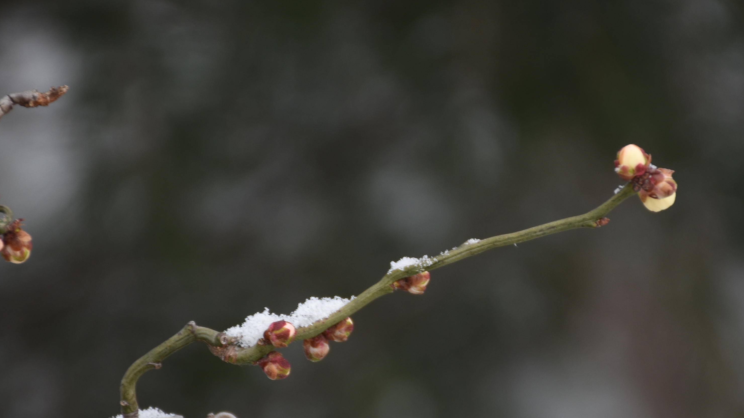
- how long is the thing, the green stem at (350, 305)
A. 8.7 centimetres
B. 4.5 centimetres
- A
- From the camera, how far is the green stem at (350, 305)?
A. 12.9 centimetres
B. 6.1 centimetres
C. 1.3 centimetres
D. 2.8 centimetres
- A
